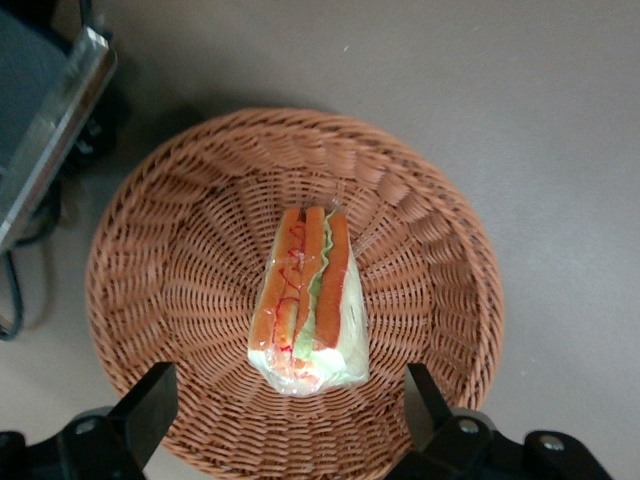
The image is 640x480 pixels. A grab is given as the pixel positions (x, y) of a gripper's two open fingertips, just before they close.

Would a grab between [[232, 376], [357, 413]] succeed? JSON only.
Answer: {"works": false, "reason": "misses"}

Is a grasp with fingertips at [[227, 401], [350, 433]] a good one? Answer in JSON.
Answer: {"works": false, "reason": "misses"}

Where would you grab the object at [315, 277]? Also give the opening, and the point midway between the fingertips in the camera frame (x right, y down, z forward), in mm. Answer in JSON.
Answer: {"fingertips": [[240, 337], [368, 323]], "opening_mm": 72, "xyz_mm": [-11, 47, 213]}

